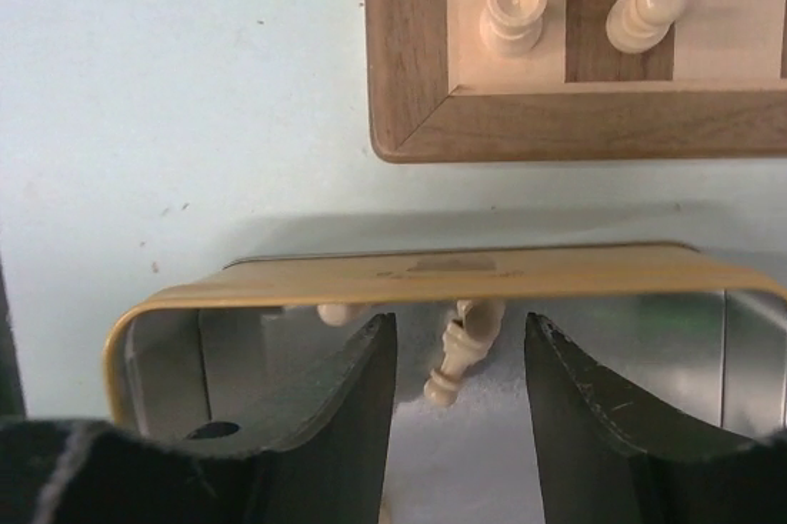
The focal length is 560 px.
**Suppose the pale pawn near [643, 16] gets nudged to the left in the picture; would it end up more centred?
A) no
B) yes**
B)

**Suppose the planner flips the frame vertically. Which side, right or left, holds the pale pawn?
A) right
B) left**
A)

